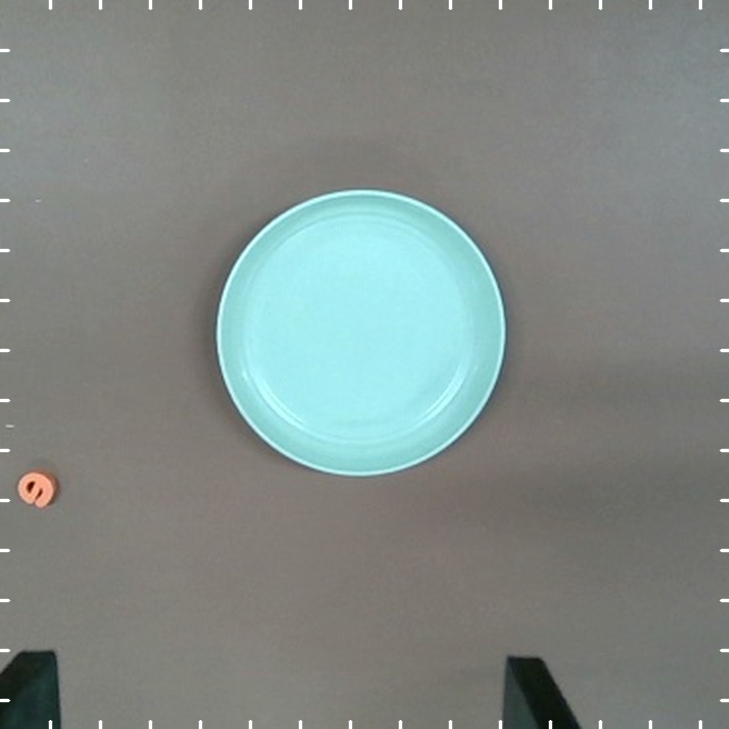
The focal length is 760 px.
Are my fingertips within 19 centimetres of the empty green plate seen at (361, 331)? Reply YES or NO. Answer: NO.
